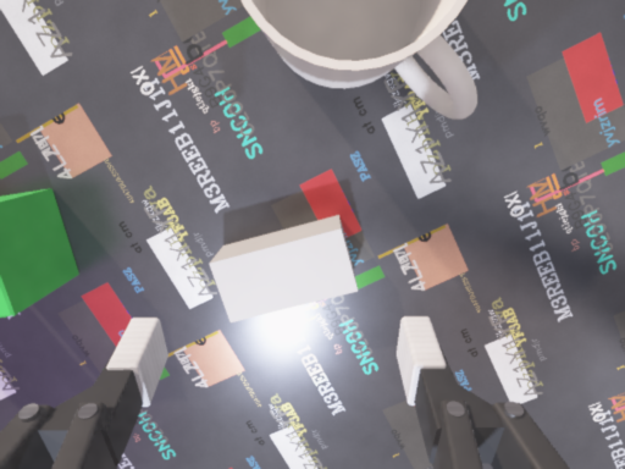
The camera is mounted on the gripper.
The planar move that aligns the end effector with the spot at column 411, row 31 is 7 centimeters to the right and 8 centimeters up.
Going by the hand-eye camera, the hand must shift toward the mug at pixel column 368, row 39 up.
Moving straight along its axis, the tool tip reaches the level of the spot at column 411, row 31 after 15 centimeters.
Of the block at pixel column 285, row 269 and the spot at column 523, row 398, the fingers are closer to the block at pixel column 285, row 269.
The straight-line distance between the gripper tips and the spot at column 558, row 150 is 20 centimeters.
